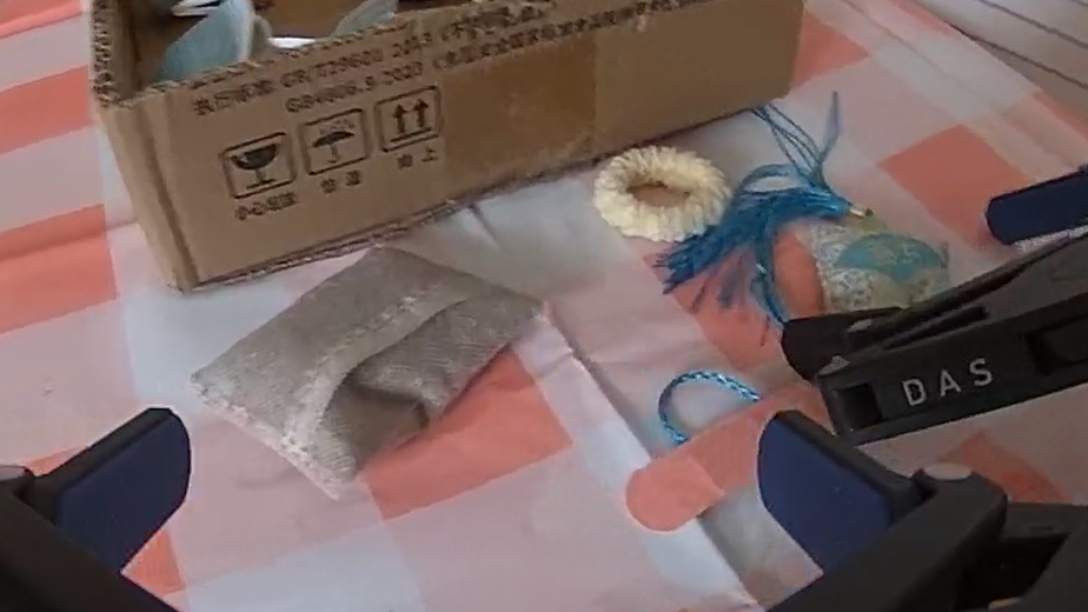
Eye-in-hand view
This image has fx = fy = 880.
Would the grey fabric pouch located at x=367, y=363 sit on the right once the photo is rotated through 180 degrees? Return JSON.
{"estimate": "yes"}
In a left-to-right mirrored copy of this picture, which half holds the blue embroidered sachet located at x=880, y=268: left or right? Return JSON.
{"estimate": "left"}
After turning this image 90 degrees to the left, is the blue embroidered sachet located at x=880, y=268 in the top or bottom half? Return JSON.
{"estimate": "top"}
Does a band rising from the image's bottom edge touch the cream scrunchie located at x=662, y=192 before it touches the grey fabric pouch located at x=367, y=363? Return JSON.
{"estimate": "no"}
